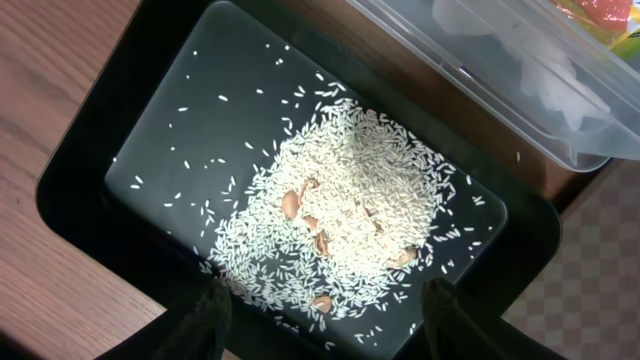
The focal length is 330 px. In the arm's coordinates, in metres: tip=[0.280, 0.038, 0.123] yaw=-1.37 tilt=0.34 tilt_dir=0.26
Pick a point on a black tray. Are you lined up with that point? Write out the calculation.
Black tray: pixel (143, 259)
Spot straight below the gripper: (325, 209)
Gap right in the picture ≈ -0.121 m
Gap up in the picture ≈ -0.034 m
Picture right, in the arm's axes = (cos(yaw), sin(yaw)) = (cos(-1.37), sin(-1.37)) = (0.199, -0.980)
Picture up, in the arm's axes = (-sin(yaw), cos(yaw)) = (0.980, 0.199)
Move = gap right × picture right + gap up × picture up = -0.121 × (0.199, -0.980) + (-0.034) × (0.980, 0.199) = (-0.057, 0.112) m
Target = tip + move = (0.280, 0.038) + (-0.057, 0.112) = (0.223, 0.150) m
Length of the move = √((-0.057)² + 0.112²) = 0.126 m
Lined up (within 0.02 m)? 0.126 ≥ 0.02, so no
